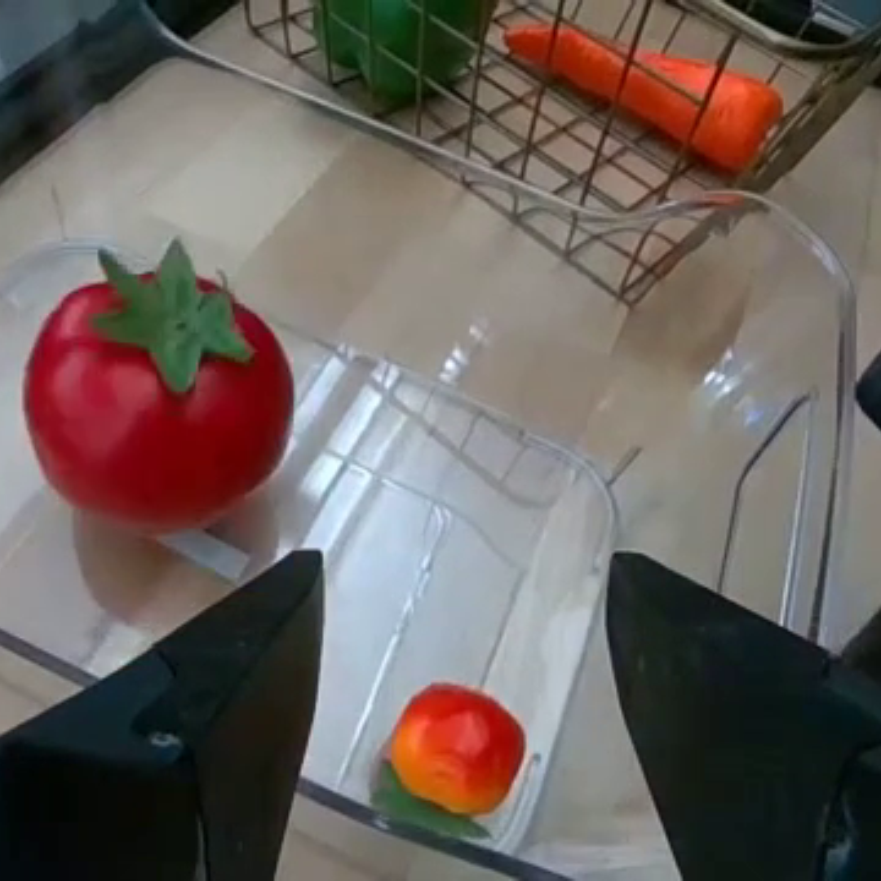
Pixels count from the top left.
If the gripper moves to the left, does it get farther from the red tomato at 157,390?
no

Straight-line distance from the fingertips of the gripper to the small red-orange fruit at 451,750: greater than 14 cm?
no

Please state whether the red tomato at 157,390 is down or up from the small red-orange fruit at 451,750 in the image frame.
up

